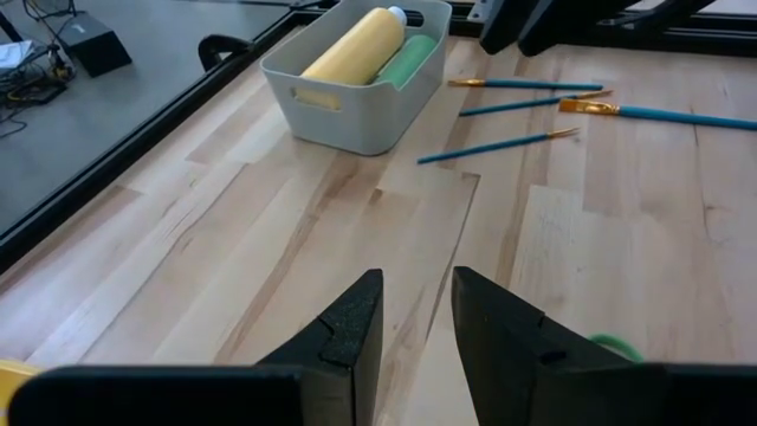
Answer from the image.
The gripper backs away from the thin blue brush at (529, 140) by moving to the left.
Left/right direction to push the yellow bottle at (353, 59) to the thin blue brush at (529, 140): right.
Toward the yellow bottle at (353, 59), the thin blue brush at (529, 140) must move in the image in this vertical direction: up.
